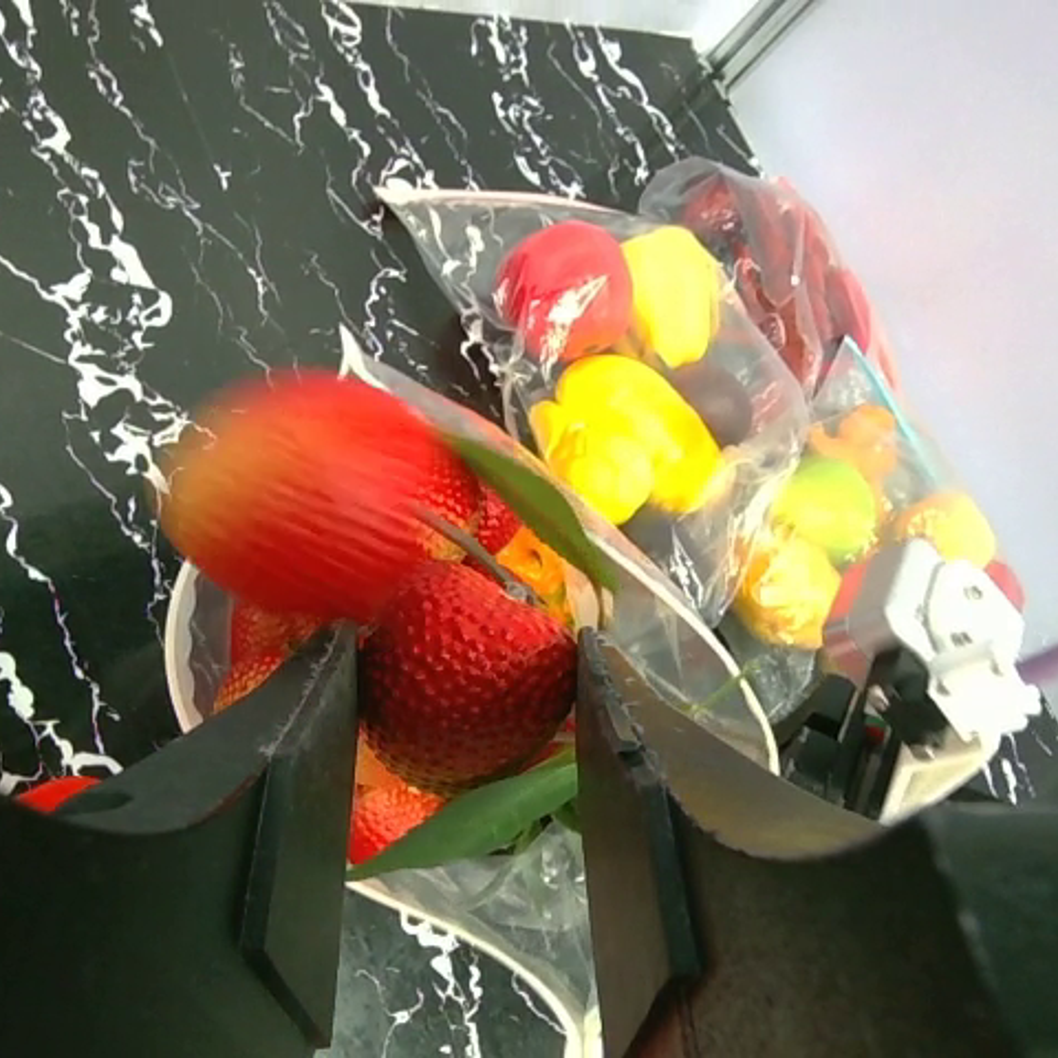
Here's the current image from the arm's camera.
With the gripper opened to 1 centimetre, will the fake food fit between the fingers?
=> No
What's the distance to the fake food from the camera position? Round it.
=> It's about 13 centimetres away.
